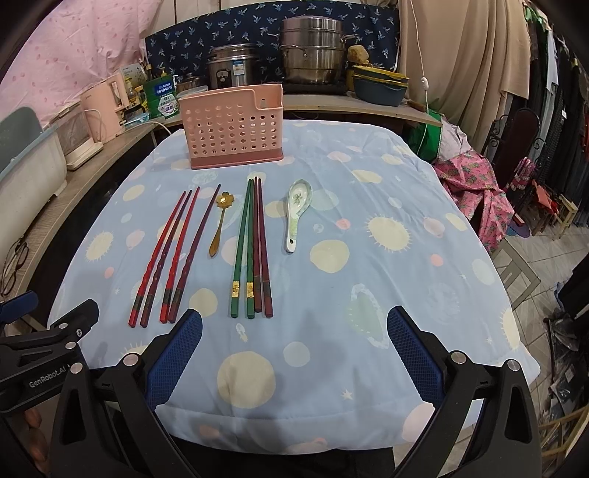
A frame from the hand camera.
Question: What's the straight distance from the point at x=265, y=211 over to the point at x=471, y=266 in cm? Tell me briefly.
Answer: Looks like 30.3 cm.

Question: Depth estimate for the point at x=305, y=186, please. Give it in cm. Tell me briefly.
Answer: Roughly 34.2 cm from the viewpoint.

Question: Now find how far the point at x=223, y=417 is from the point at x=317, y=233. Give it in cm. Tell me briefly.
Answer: Looks like 23.2 cm.

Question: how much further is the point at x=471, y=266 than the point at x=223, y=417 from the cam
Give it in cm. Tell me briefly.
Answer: 10.2 cm.

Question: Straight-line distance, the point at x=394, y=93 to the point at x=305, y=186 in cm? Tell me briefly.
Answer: approx 69.2 cm

